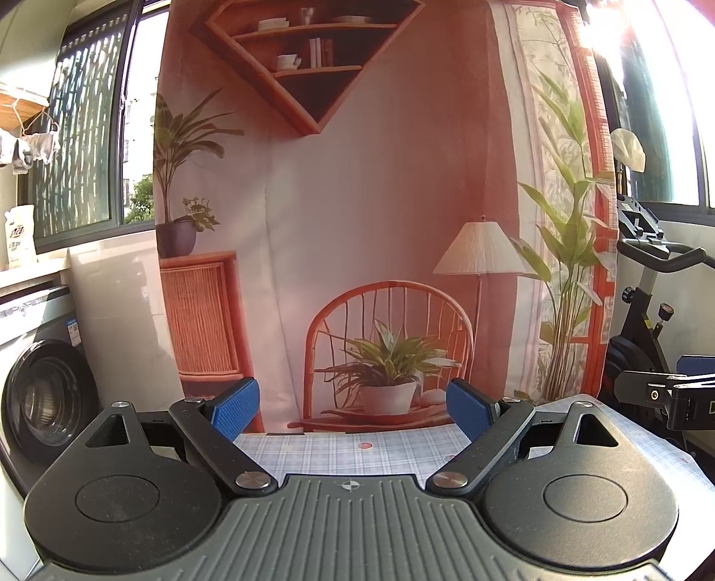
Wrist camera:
Prompt: Which one is more distant from the lens: the spot at (116, 315) or the spot at (229, 208)? Return JSON.
Response: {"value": "spot at (116, 315)"}

Prompt: For this image, determine the depth of the spot at (497, 201). (Unit: inches) Return JSON.
Response: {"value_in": 27.8}

Prompt: Along the viewing direction, how far away is the spot at (183, 82) (inches)? Return JSON.
Response: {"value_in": 23.6}

Prompt: Going by depth from the camera, is the spot at (313, 383) the nearer one relative to the spot at (183, 434)? Return JSON.
Response: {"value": false}

Prompt: What depth would a depth sensor at the camera report for the spot at (163, 221) (inches)? Return JSON.
Response: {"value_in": 26.5}

